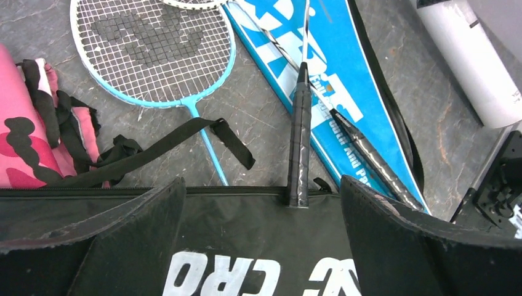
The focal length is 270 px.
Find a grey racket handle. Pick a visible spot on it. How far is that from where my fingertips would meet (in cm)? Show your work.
Where the fingertips would meet: at (261, 182), depth ≈ 14.9 cm
Grey racket handle: at (301, 114), depth ≈ 34.5 cm
Ahead = object depth - fingertip depth = 34.5 - 14.9 = 19.6 cm
Right of the fingertips ≈ 4.9 cm
Down from the fingertips ≈ -6.3 cm
Distance = √(ahead² + right² + down²) = √(19.6² + 4.9² + (-6.3)²) = 21.2 cm
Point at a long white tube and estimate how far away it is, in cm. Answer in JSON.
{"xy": [448, 18], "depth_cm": 44.4}
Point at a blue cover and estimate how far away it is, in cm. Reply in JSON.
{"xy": [341, 77], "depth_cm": 42.4}
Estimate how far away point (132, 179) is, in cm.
32.2
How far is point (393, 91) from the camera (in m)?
0.463
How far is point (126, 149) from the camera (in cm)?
31.4
